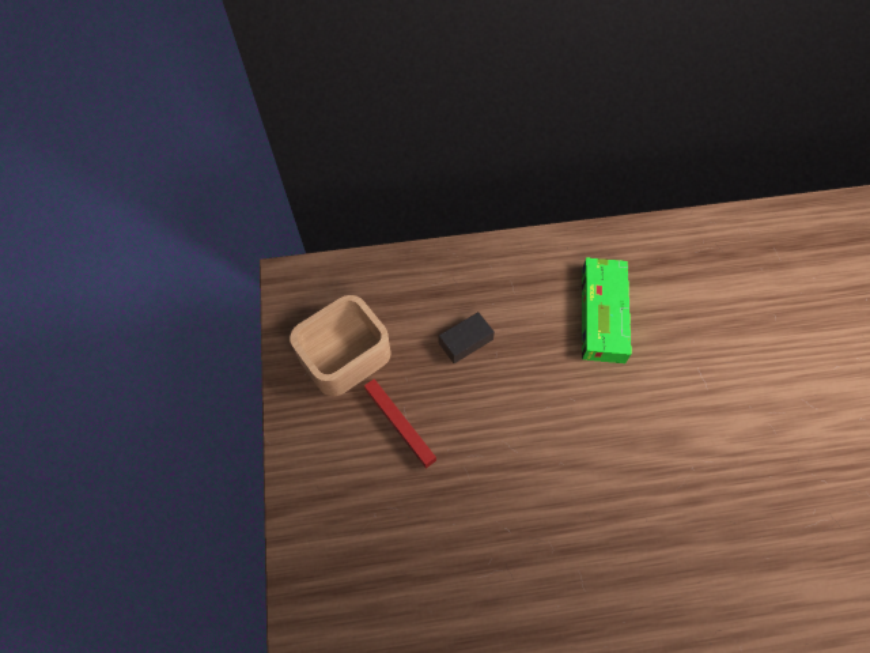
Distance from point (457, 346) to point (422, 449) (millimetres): 135
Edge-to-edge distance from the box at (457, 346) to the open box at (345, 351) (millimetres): 62
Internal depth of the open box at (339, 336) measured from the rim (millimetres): 41
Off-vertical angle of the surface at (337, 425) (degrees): 90
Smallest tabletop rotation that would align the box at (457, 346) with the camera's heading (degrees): 57
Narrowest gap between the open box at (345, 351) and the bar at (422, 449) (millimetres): 14
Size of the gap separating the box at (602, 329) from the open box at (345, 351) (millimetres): 240
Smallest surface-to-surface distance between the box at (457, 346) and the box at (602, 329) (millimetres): 112
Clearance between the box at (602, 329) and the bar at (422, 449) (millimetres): 223
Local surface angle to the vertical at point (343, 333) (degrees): 90
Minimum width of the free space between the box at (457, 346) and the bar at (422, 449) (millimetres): 93
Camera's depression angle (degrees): 63
